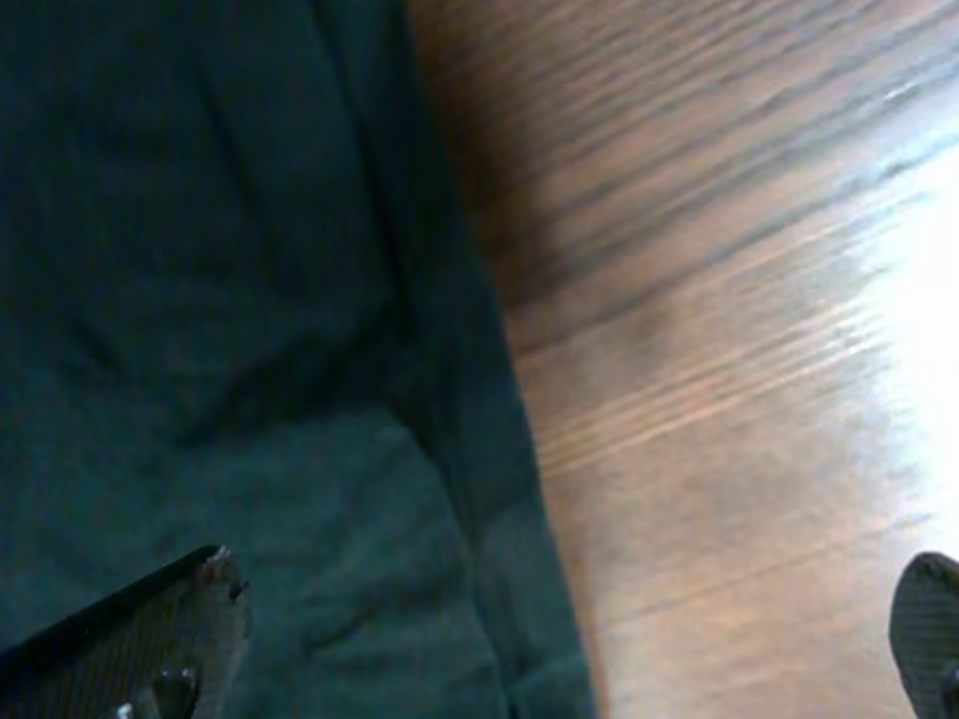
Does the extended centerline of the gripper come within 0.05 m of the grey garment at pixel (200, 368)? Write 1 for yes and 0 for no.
0

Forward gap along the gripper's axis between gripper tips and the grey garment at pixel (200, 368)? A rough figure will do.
2 in ahead.

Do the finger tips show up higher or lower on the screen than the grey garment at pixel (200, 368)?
The finger tips are lower in the image.

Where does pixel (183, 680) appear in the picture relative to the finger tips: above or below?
In the picture, pixel (183, 680) is below the finger tips.

